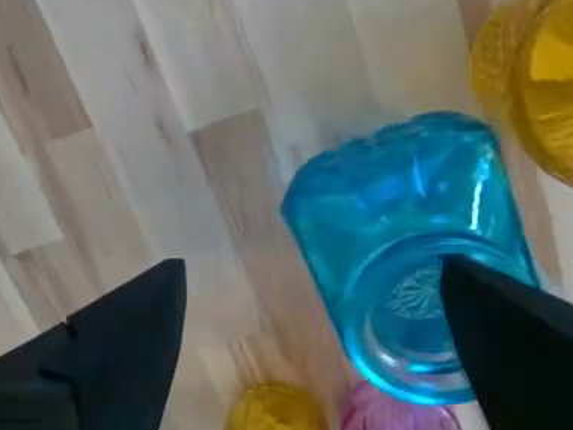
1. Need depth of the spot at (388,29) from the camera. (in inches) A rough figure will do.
The depth is 8 in.
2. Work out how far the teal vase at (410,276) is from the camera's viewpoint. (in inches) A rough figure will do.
5 in.
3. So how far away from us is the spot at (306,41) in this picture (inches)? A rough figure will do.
About 9 in from the camera.
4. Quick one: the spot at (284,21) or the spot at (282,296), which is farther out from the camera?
The spot at (282,296), it's more distant.
